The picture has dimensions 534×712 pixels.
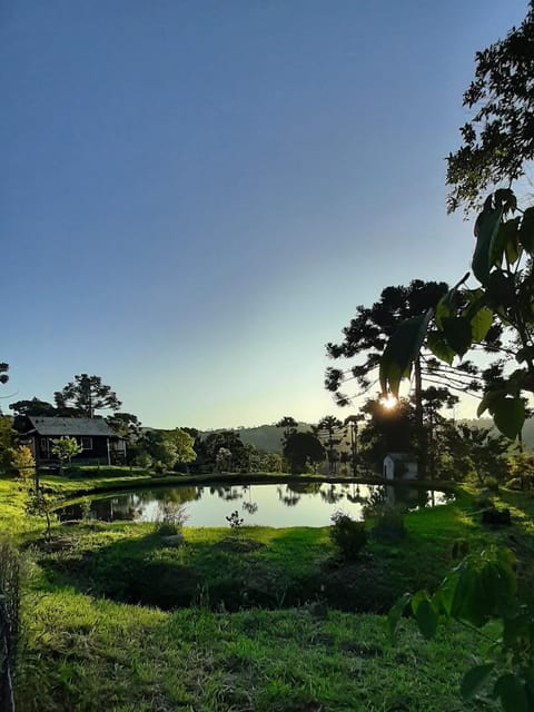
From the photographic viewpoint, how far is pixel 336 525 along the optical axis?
24.9ft

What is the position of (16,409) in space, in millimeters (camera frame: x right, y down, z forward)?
(-26161, 5627, 48625)

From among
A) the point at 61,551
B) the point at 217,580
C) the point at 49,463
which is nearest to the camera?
the point at 217,580

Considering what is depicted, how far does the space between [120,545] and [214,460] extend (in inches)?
1025

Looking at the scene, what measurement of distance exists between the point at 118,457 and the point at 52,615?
113ft

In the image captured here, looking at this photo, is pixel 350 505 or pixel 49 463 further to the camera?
pixel 49 463

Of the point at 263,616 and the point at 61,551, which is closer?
the point at 263,616

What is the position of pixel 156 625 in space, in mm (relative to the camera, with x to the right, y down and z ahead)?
(-924, 2251, 3891)

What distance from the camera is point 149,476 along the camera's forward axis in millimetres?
25781

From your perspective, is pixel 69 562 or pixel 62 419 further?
pixel 62 419

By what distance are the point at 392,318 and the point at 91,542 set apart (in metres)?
14.5

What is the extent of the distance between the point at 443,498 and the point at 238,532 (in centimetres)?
911

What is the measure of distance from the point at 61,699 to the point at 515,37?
824 centimetres

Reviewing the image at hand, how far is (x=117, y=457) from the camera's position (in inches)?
1416

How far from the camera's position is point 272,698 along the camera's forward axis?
263 centimetres

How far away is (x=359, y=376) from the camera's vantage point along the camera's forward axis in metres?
20.4

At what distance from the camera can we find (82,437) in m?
32.5

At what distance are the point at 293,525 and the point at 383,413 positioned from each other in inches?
467

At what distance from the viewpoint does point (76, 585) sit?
6.01 meters

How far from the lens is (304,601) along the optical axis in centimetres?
584

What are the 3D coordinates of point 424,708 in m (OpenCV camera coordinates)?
(0.87, 1.96, 2.59)

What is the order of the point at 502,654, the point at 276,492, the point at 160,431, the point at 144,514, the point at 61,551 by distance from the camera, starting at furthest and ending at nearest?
the point at 160,431, the point at 276,492, the point at 144,514, the point at 61,551, the point at 502,654

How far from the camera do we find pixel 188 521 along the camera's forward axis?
41.8ft
